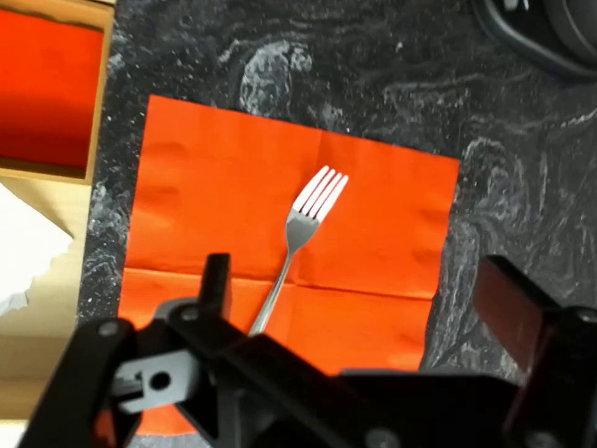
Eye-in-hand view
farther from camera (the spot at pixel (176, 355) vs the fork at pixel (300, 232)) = The fork at pixel (300, 232).
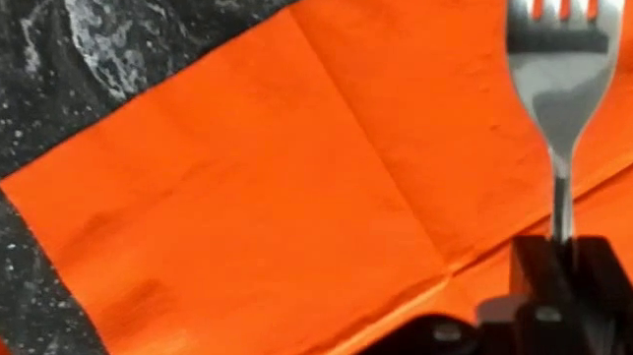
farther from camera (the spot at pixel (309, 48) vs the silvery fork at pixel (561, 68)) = The spot at pixel (309, 48).
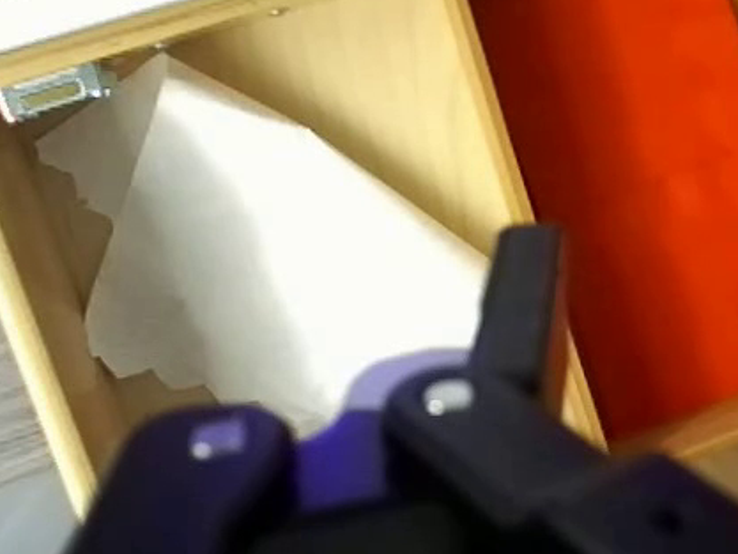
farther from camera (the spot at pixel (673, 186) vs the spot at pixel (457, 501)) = The spot at pixel (673, 186).
